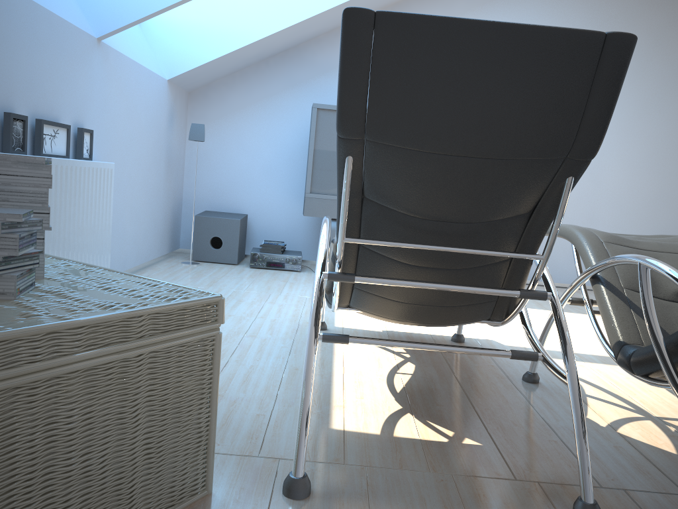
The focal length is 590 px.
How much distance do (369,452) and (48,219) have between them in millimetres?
1114

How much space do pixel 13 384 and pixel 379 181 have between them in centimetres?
110

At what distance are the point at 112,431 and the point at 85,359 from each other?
0.18m

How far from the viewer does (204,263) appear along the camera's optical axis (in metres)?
5.13

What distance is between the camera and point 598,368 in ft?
9.72

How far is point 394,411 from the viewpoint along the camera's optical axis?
214 cm

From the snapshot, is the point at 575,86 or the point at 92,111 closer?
the point at 575,86

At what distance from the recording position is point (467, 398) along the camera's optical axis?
2.34 metres

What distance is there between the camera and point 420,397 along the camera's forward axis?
90.6 inches

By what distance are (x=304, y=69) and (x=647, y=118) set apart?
3.22 m

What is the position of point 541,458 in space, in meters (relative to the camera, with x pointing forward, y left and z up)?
(1.85, -0.64, -0.65)

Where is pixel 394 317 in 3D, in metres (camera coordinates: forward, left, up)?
(2.16, -0.21, -0.23)

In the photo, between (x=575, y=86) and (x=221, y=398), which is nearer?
(x=575, y=86)

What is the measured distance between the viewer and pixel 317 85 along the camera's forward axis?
5.45 metres

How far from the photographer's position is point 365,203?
1840 millimetres

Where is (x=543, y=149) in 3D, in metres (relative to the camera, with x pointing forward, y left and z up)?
(1.61, -0.56, 0.29)

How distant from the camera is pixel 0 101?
2517 mm

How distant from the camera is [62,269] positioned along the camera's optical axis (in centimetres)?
157

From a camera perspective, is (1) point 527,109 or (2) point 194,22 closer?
(1) point 527,109

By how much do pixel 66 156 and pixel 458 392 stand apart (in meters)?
2.28

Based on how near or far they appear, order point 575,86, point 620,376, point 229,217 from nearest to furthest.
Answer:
point 575,86
point 620,376
point 229,217

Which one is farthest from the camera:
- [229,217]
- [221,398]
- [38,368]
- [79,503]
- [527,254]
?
[229,217]

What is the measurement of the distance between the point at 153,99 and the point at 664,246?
3652 millimetres
